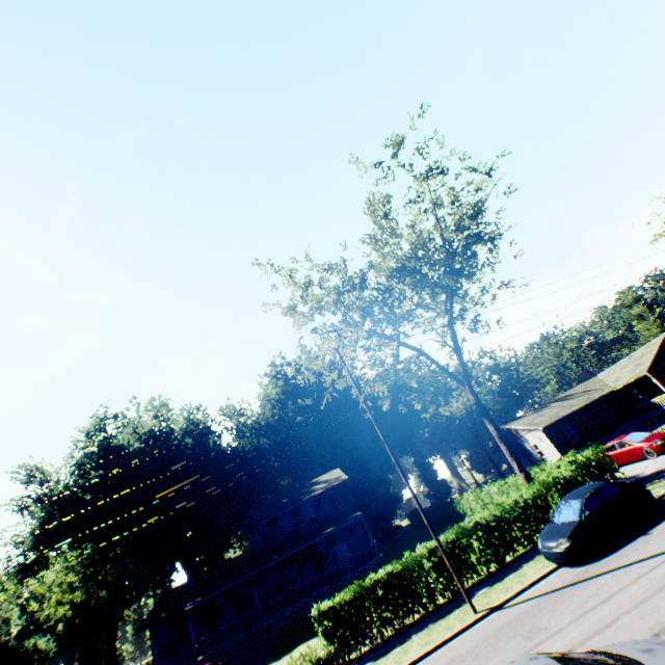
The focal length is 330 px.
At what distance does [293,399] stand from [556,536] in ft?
159

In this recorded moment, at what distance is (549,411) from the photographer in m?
36.8

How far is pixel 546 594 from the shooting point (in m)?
10.9

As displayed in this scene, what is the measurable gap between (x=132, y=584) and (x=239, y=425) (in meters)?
42.7

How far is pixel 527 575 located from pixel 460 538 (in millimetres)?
3344

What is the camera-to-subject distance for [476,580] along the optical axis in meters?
15.8

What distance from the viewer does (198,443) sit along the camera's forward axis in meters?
57.2

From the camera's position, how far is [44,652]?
158 feet

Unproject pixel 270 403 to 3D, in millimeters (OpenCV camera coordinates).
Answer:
(-11883, 13680, 63906)

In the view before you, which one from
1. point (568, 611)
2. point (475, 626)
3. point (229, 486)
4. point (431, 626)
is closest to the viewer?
point (568, 611)

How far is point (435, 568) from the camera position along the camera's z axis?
602 inches

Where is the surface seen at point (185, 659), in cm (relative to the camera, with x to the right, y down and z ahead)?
(-1223, 2718, 2766)

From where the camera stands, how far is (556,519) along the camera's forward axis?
13328mm

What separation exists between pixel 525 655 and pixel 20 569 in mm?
59859

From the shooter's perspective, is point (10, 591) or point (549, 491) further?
point (10, 591)

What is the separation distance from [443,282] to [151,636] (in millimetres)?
38132

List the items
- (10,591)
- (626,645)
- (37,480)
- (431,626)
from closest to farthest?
(626,645) < (431,626) < (37,480) < (10,591)

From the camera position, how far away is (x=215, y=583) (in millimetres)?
30672

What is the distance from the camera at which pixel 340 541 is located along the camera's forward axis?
32062 millimetres

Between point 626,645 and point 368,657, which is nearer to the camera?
point 626,645

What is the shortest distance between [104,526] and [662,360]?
63124 millimetres

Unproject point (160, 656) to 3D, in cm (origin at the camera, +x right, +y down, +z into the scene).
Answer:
(-1435, 2701, 2775)

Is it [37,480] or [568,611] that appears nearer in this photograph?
[568,611]
